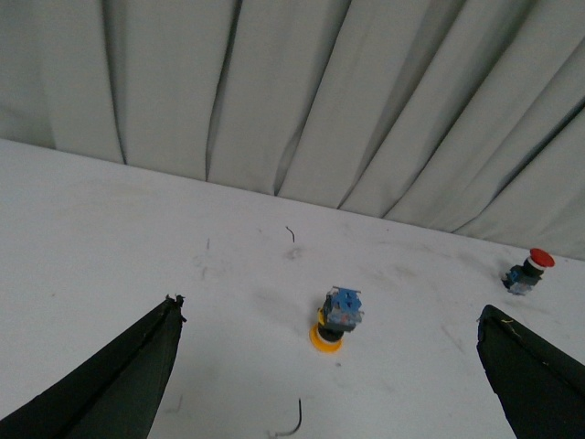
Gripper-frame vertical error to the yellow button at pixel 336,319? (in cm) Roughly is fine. 20 centimetres down
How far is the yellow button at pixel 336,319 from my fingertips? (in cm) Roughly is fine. roughly 28 centimetres
